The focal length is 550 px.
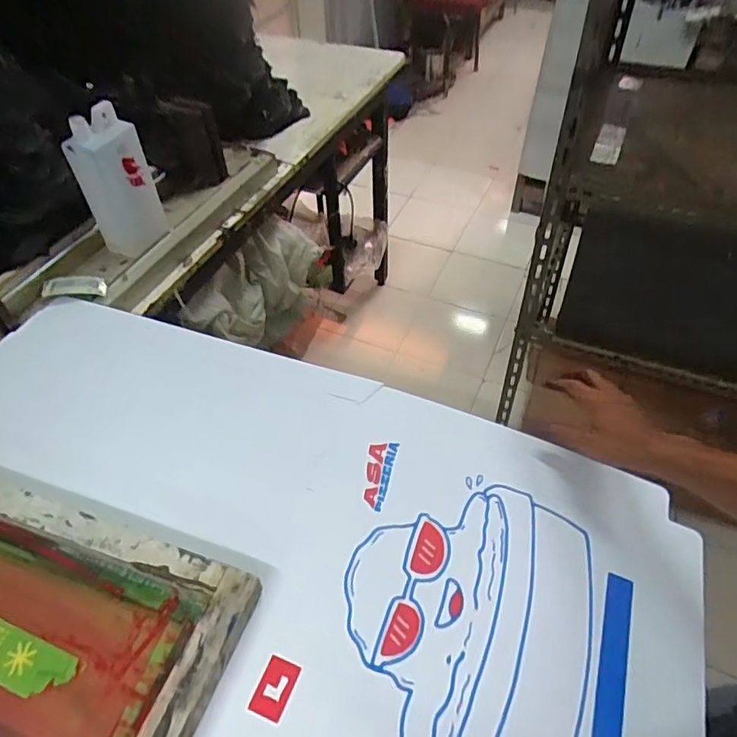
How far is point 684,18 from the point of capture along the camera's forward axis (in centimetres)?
154.4

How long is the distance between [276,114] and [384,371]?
810 millimetres

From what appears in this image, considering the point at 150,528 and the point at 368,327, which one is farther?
the point at 368,327

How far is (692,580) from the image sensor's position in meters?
0.578

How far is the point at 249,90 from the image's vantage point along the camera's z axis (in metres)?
1.094

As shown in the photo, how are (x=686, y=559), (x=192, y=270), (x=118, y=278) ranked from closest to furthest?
(x=686, y=559)
(x=118, y=278)
(x=192, y=270)

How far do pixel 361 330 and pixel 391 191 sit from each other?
61.2cm

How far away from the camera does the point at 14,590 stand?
1.783 feet

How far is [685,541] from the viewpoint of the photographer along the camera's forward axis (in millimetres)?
601

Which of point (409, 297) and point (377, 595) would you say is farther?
point (409, 297)

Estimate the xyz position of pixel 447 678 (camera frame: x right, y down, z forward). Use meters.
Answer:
(0.073, 0.284, 0.500)

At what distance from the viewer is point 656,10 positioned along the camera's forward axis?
1.452 m

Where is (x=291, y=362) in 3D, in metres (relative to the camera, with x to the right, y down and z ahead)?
(-0.102, -0.008, 0.723)

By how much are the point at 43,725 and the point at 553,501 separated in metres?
0.535

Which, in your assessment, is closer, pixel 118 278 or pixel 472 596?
pixel 472 596

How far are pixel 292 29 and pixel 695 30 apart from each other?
4.751 ft

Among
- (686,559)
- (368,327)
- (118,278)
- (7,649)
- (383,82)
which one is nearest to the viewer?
(7,649)

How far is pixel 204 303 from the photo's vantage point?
1056mm

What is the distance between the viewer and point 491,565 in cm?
56.5

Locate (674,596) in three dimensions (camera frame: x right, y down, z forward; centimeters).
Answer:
(31.9, 23.7, 56.8)

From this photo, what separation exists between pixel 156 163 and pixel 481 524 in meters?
0.786

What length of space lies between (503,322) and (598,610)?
51.01 inches

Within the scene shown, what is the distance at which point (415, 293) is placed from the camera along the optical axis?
1.970 m
